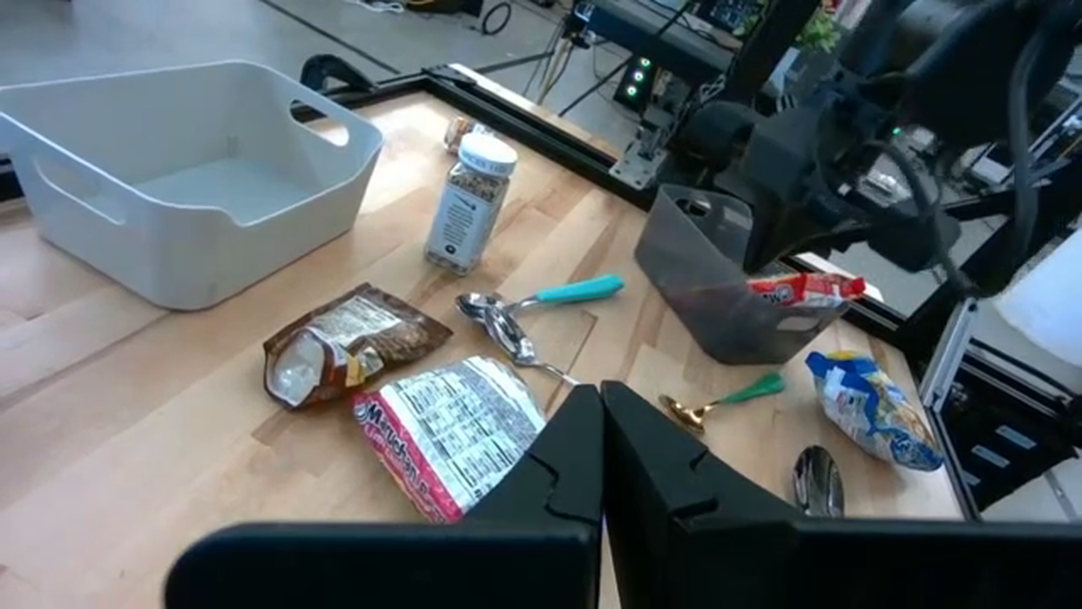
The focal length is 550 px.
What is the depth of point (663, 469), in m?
0.070
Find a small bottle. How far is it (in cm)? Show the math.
Pixel: (479, 176)
Endpoints: (449, 267), (493, 136)
Size in pixels = sqrt((493 - 449)^2 + (267 - 136)^2) = 138 px
Physical size ≈ 11.2 cm
Distance = focal length * physical size / size in pixels = 550 * 11.2 / 138 = 44.6 cm
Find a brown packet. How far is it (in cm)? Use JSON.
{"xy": [362, 335], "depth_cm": 34.9}
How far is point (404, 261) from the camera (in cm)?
44.8
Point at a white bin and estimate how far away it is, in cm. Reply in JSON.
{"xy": [190, 188], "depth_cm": 41.2}
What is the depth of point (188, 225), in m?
0.284
